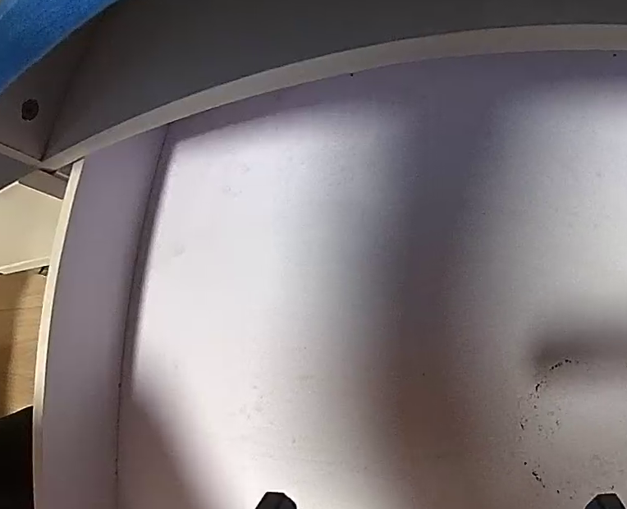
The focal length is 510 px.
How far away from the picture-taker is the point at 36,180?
0.35 metres

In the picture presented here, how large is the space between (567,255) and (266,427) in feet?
0.64

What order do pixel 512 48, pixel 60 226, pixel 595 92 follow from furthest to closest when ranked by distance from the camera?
1. pixel 60 226
2. pixel 595 92
3. pixel 512 48

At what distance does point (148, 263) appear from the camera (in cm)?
38.4

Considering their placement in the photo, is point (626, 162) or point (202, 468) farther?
point (202, 468)

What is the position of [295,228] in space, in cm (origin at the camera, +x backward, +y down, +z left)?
(-31.6, -1.6, 1.1)

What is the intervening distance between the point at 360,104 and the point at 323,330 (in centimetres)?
14.7

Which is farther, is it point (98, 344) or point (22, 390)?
point (22, 390)

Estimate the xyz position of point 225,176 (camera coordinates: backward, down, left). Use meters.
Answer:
(-0.364, -0.058, 0.066)

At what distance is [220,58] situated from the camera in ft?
0.82

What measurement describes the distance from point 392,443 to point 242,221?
178 mm

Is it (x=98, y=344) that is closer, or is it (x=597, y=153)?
(x=597, y=153)

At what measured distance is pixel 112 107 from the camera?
0.989ft

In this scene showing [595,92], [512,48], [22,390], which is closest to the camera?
[512,48]

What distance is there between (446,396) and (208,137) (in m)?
0.27

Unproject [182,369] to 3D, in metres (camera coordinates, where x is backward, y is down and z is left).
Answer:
(-0.337, 0.074, 0.093)

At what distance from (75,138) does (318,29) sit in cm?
20.1

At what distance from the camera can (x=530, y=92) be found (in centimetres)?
26.3

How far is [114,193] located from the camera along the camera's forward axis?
0.38 metres

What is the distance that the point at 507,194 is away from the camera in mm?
252

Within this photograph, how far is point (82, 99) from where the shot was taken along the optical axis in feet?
1.08

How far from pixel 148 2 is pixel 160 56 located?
8.0 centimetres

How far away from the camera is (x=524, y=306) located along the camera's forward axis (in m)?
0.23
